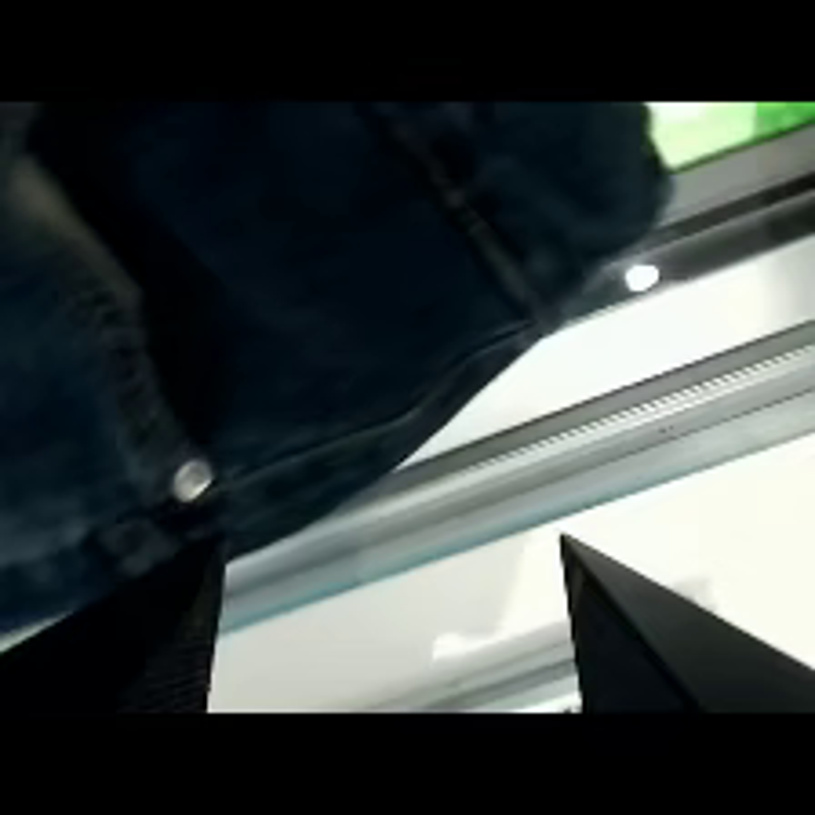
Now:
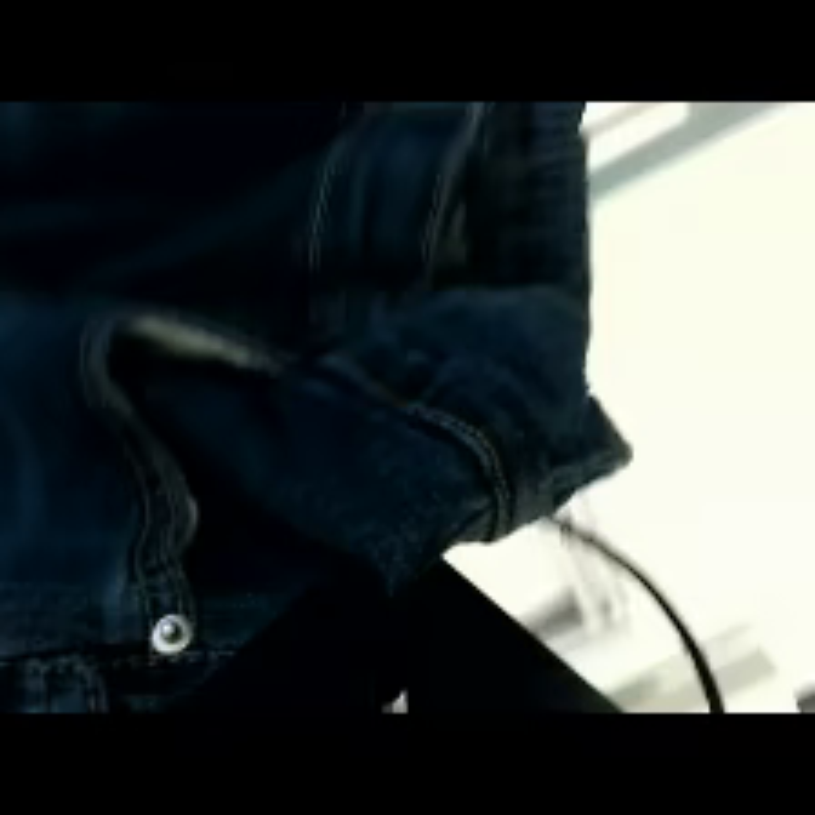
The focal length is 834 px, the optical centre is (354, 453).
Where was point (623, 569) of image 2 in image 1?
out of view
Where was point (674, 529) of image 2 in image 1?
out of view
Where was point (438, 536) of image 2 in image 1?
moved
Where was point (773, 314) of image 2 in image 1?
out of view
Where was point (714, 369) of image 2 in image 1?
out of view
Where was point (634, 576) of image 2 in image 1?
out of view
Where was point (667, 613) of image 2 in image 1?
out of view
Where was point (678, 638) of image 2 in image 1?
out of view
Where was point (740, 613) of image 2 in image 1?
out of view
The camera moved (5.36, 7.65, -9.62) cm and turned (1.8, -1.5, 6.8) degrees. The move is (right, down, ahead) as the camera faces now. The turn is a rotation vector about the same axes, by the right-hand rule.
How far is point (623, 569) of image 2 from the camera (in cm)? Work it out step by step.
Same point in image 1: out of view, so can't triangulate
Depth ~ 43.3 cm
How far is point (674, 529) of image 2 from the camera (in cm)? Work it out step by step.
Same point in image 1: out of view, so can't triangulate
Depth ~ 42.7 cm
